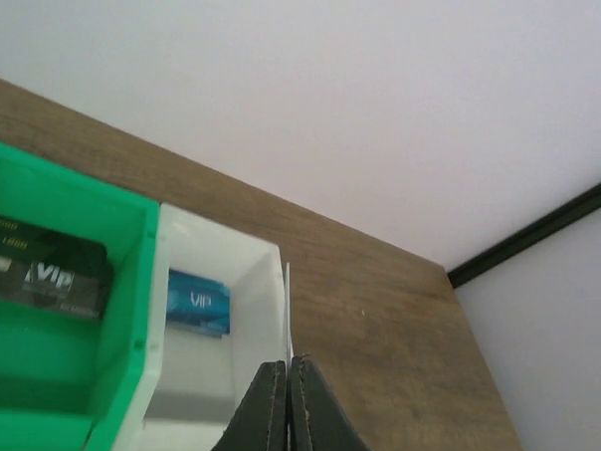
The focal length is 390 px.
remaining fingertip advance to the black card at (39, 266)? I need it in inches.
approx. 7.2 inches
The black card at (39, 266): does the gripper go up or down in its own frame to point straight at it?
down
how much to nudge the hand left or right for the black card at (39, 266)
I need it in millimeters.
left: 186 millimeters
